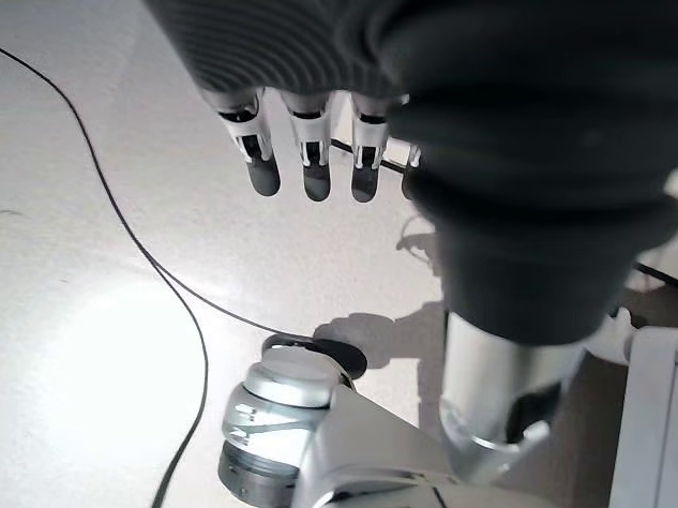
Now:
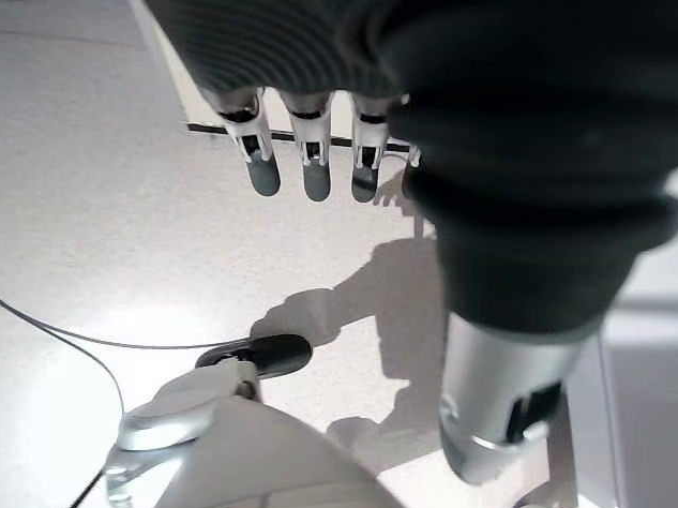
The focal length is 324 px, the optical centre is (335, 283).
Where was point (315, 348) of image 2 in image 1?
[369, 367]
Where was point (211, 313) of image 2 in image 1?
[291, 302]
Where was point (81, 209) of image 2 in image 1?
[221, 180]
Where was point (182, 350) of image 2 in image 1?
[254, 327]
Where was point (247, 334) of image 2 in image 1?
[312, 333]
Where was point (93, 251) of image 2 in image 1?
[218, 217]
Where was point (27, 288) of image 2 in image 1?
[156, 229]
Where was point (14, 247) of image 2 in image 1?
[159, 193]
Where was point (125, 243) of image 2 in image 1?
[245, 219]
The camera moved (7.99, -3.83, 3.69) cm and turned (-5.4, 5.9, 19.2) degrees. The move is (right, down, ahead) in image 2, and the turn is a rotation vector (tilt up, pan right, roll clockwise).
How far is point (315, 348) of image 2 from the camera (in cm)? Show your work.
Same point in image 1: (369, 367)
Lens distortion: small
Corrected for the turn = (369, 367) rotated by (5.4, -5.9, -19.2) degrees = (356, 325)
Parallax in x = 356 − 315 = 41 px
Pixels from centre = 356 − 335 = 21 px
Depth = (focal length × move right − pixels from centre × move ahead) / parallax = (324 × 7.99 − 21 × 3.69) / 41 = (2588.76 − 77.49) / 41 = 2511.27 / 41 = 61.3 cm
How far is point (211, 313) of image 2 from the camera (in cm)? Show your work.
Same point in image 1: (291, 302)
Lens distortion: small
Corrected for the turn = (291, 302) rotated by (5.4, -5.9, -19.2) degrees = (261, 291)
Parallax in x = 261 − 211 = 50 px
Pixels from centre = 261 − 335 = -74 px
Depth = (focal length × move right − pixels from centre × move ahead) / parallax = (324 × 7.99 − (-74) × 3.69) / 50 = (2588.76 − (-273.06)) / 50 = 2861.82 / 50 = 57.2 cm
